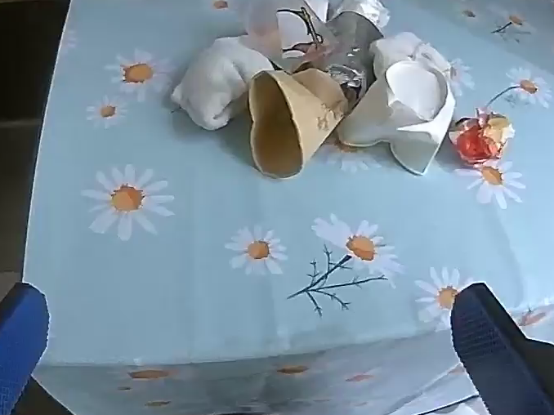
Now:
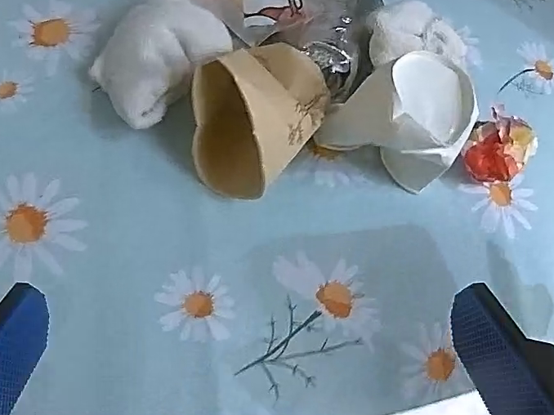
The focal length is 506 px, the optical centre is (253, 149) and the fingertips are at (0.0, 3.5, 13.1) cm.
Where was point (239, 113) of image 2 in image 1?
[282, 108]
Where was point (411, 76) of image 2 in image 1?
[401, 77]
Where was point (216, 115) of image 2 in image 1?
[266, 113]
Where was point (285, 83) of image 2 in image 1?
[314, 91]
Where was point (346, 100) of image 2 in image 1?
[358, 103]
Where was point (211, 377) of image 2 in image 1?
[269, 301]
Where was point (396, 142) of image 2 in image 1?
[392, 123]
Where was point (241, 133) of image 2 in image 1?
[285, 124]
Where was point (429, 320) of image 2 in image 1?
[438, 265]
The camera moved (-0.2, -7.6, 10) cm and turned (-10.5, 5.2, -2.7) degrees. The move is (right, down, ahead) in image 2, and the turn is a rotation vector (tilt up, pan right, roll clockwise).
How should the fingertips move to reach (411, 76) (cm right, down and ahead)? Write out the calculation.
Same point in image 1: (401, 77)
Lens distortion: small
Corrected for the turn = (401, 77) rotated by (10.5, -5.2, 2.7) degrees = (363, -12)
Parallax in y = -12 - 76 = -88 px
Pixels from centre = -12 - 149 = -161 px
Depth = (focal length × move down - pixels from centre × move ahead) / parallax = (506 × (-7.6) - (-161) × 10) / (-88) = (-3845.6 - (-1610)) / (-88) = -2235.6 / (-88) = 25.4 cm
Right of the camera ≈ 8.3 cm
Down from the camera ≈ -3.9 cm
Offset = (right, down, depth) - fingertips = (8.3, -3.9, 25.4) - (0.0, 3.5, 13.1) = (8.3, -7.4, 12.3) cm
Between the fingers? no
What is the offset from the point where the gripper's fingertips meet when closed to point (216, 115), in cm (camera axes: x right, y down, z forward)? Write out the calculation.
Same point in image 1: (266, 113)
Lens distortion: small
Corrected for the turn = (266, 113) rotated by (10.5, -5.2, 2.7) degrees = (224, 17)
Parallax in y = 17 - 115 = -98 px
Pixels from centre = 17 - 149 = -132 px
Depth = (focal length × move down - pixels from centre × move ahead) / parallax = (506 × (-7.6) - (-132) × 10) / (-98) = (-3845.6 - (-1320)) / (-98) = -2525.6 / (-98) = 25.8 cm
Right of the camera = (x - centre x) × depth / focal length = (216 - 253) × 25.8 / 506 = -1.9 cm
Down from the camera = (y - centre y) × depth / focal length = (115 - 149) × 25.8 / 506 = -1.7 cm
Offset = (right, down, depth) - fingertips = (-1.9, -1.7, 25.8) - (0.0, 3.5, 13.1) = (-1.9, -5.2, 12.7) cm
Between the fingers? no
